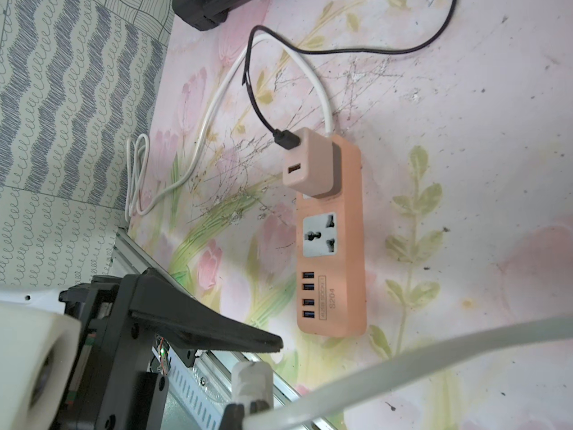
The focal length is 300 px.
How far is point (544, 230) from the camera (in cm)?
18.1
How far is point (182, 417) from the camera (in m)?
0.430
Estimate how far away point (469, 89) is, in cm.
21.8
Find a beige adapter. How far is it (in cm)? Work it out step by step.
Pixel: (324, 163)
Opposite edges: (297, 233), (363, 230)
Size in pixels = √((363 − 297)² + (233 − 230)²) = 66 px
Real size ≈ 5.6 cm
Depth = focal length × real size / size in pixels = 300 × 5.6 / 66 = 25.5 cm
